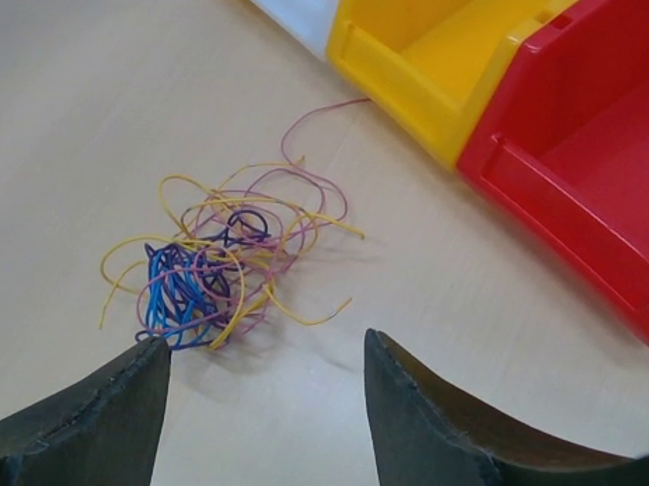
I need to know: is the surface at <609, 355> nearer the camera than the surface at <27, 137> is? Answer: yes
So how far is the surface at <595, 186> from the surface at <565, 114>? Answer: 3.9 centimetres
Estimate the true distance between the surface at <334, 42> and the surface at <101, 265>. Answer: 20.3 centimetres
Please report the distance between the lens and the surface at <595, 186>. Answer: 28.4 centimetres
Which is farther away in this picture, the surface at <565, 114> or the surface at <101, 265>? Answer: the surface at <101, 265>
